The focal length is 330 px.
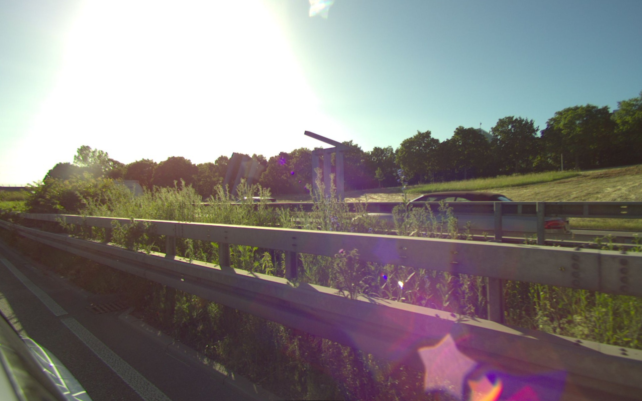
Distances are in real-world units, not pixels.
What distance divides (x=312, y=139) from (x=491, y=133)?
43.2 meters

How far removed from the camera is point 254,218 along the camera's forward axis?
5774 millimetres

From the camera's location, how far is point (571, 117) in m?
62.8

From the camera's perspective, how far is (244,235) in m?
5.71

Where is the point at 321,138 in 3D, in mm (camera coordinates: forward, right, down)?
(62723, 1082, -11167)

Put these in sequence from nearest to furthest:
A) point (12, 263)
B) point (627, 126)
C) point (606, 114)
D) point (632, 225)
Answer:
1. point (632, 225)
2. point (12, 263)
3. point (627, 126)
4. point (606, 114)

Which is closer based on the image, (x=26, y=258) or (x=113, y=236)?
(x=113, y=236)

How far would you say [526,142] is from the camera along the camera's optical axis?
72.5 metres

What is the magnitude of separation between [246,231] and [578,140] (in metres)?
75.2

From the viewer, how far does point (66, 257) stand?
7621 millimetres

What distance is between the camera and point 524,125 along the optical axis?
73.7 m

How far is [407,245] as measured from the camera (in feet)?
14.1

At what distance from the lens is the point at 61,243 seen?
24.2 feet

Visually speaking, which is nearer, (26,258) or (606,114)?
(26,258)

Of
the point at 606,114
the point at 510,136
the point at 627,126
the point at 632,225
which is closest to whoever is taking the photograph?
the point at 632,225

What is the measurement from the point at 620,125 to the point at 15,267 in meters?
76.3

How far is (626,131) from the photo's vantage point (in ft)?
178

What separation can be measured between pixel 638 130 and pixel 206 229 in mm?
72451

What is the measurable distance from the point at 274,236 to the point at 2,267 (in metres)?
7.42

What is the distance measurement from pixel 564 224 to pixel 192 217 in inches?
258

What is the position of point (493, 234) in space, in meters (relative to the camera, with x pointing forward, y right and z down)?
(4.78, 2.54, 0.48)

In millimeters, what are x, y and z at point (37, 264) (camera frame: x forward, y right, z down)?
(8010, -6695, 1512)

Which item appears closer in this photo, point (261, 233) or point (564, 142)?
point (261, 233)
